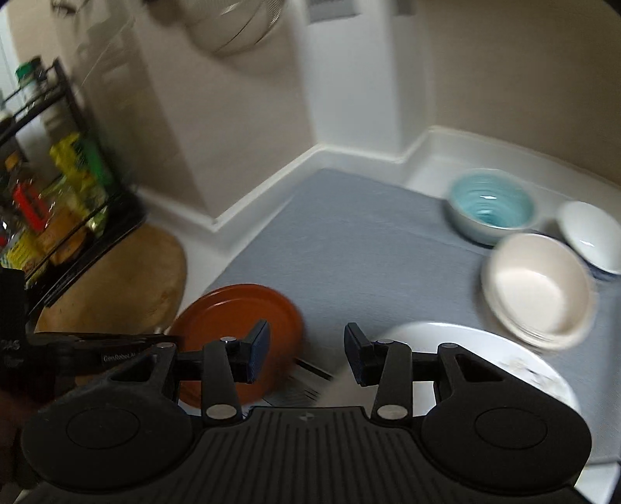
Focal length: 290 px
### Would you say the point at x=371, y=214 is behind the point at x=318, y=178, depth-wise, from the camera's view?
no

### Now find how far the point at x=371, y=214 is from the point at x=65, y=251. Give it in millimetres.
546 millimetres

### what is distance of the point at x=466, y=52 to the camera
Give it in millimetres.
314 millimetres

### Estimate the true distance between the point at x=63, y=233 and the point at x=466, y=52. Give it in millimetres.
762 millimetres

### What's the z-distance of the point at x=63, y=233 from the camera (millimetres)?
401 millimetres

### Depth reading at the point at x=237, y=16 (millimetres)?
214 millimetres

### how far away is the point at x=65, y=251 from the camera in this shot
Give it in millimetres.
406 millimetres

